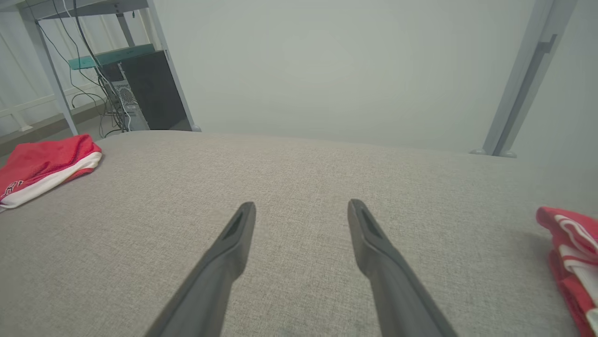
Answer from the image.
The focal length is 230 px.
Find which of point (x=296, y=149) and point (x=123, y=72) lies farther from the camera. point (x=123, y=72)
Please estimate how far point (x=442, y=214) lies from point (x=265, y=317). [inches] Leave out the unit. 7.6
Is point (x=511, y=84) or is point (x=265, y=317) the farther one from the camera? point (x=511, y=84)
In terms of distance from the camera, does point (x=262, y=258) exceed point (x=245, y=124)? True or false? False.
